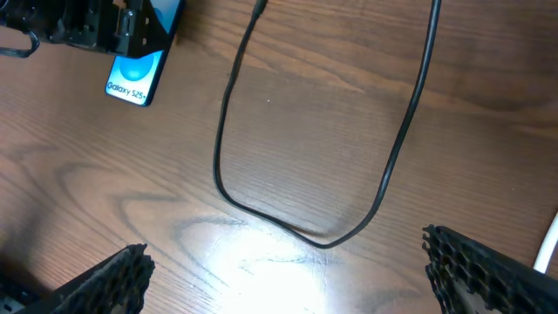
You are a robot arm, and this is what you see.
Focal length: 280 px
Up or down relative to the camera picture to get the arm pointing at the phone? In the wrist camera image, pointing straight at the phone requires the gripper to move up.
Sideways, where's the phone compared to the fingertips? With respect to the gripper tips, the lateral displacement of the phone is 18 cm to the left.
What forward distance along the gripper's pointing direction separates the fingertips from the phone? Moving straight along its axis, the tool tip reaches the level of the phone after 30 cm.
